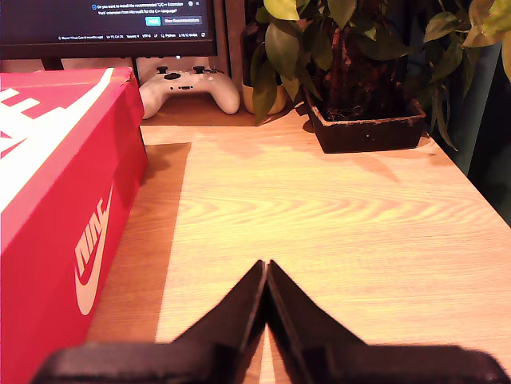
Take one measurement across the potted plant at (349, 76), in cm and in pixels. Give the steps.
Actual size ≈ 25.7 cm
Opposite edges: (251, 76), (473, 76)
Apparent size = 473 - 251 = 222 px
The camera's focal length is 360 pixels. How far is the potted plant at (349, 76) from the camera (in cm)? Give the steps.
Depth = focal length × actual size / apparent size = 360 × 25.7 / 222 = 41.7 cm
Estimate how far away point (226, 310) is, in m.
0.093
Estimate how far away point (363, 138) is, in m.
0.431
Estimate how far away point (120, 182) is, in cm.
33.6
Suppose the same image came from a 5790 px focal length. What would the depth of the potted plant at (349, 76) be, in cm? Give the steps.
Depth = focal length × actual size / apparent size = 5790 × 25.7 / 222 = 670.3 cm
